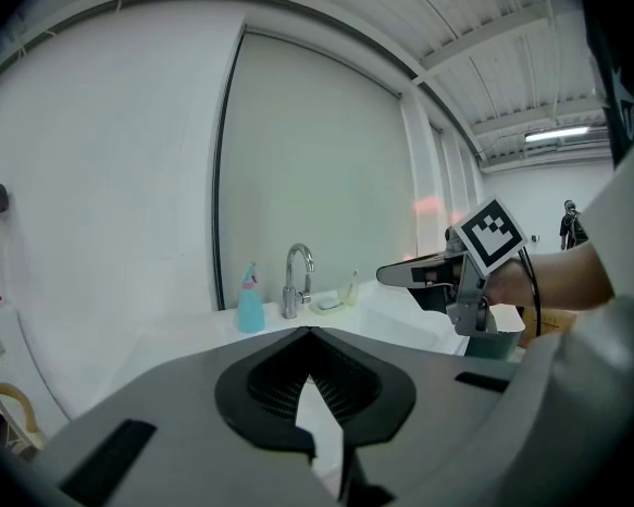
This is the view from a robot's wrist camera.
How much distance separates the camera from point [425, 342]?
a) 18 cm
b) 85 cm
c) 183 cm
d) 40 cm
d
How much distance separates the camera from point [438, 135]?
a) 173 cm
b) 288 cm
a
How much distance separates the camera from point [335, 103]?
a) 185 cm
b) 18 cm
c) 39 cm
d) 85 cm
d
